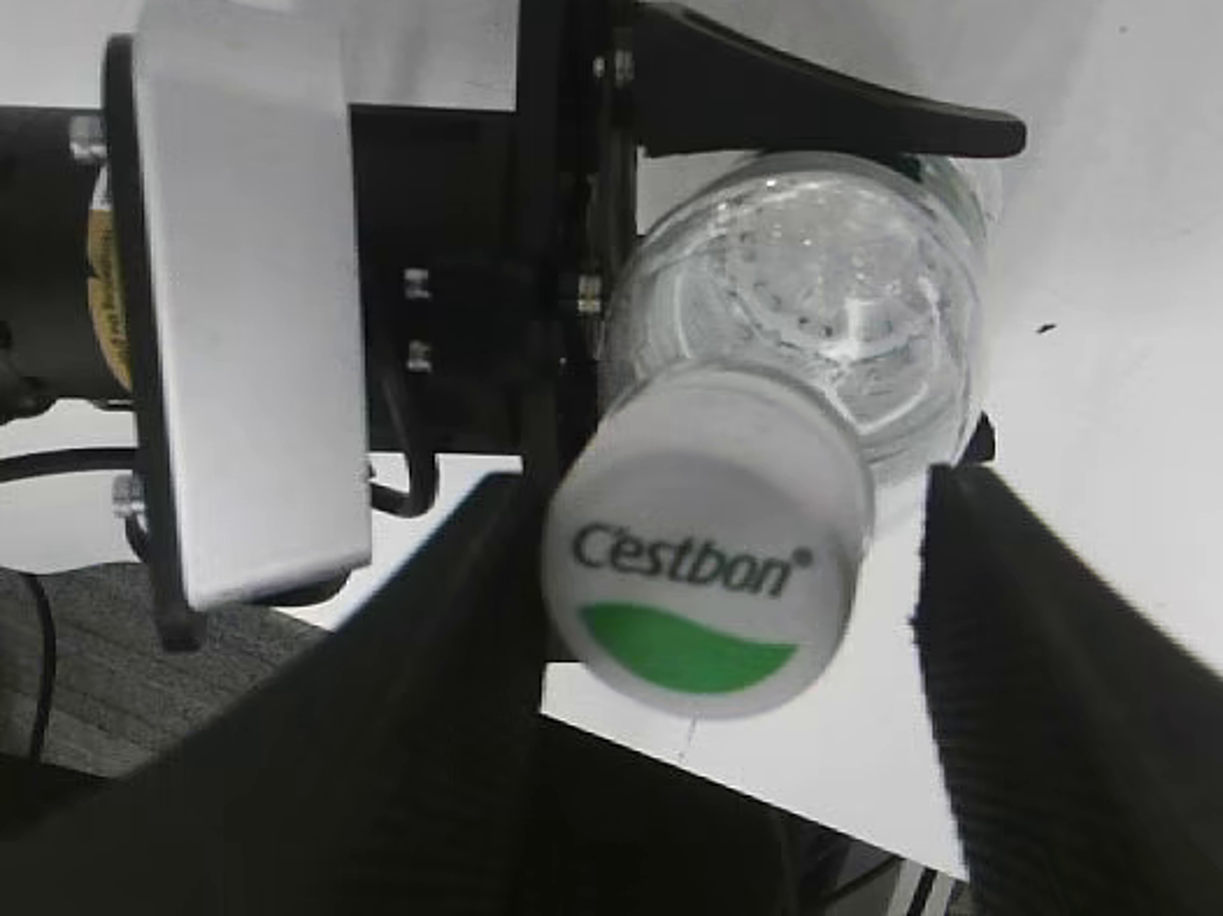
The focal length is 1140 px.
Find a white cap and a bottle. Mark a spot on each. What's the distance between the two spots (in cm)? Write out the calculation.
White cap: pixel (710, 519), depth ≈ 10.6 cm
Bottle: pixel (740, 480), depth ≈ 10.6 cm
Offset in the image plane ≈ 0.5 cm
Depth offset = 10.6 − 10.6 = 0.0 cm
Total distance = √(offset in the image plane² + depth offset²) = √(0.5² + 0.0²) = 0.5 cm
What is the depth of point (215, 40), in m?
0.129
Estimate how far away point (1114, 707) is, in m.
0.076
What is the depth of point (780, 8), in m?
0.267
